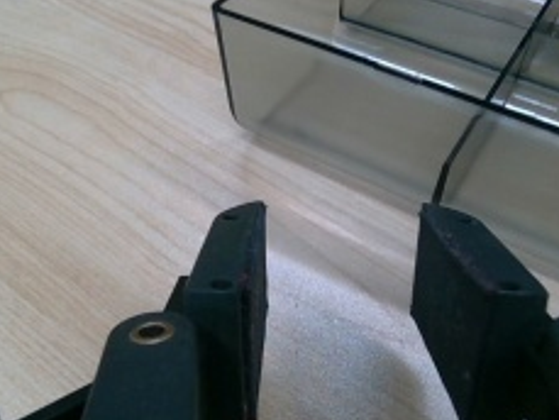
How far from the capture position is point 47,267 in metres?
0.137

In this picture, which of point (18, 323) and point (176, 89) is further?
point (176, 89)

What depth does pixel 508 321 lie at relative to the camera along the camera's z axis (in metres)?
0.067

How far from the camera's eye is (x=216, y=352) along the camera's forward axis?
7.1cm

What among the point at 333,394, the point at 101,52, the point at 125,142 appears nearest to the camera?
the point at 333,394

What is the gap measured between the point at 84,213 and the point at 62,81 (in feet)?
0.198

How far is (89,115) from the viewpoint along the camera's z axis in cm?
17.2

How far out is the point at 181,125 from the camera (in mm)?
167

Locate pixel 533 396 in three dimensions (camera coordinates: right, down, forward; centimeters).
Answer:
(3.3, 2.4, 6.7)

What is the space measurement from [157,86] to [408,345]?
11.7cm

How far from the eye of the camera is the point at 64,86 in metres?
0.181

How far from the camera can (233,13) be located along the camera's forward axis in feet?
0.395

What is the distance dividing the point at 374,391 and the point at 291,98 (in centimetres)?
7.3

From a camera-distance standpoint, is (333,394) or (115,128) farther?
(115,128)

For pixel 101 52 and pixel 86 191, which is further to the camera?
pixel 101 52

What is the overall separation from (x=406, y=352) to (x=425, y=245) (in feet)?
0.128

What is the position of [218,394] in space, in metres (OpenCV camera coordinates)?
(-0.008, 0.025, 0.072)

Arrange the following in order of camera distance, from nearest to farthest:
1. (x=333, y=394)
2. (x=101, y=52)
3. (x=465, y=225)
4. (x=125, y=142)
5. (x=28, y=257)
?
(x=465, y=225)
(x=333, y=394)
(x=28, y=257)
(x=125, y=142)
(x=101, y=52)

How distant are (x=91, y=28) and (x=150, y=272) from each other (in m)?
0.114

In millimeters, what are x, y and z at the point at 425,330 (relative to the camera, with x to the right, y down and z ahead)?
(25, 21, 90)

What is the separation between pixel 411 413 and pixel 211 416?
0.054 meters

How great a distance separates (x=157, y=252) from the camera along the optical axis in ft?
0.452

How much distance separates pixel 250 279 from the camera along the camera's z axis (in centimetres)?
7.6
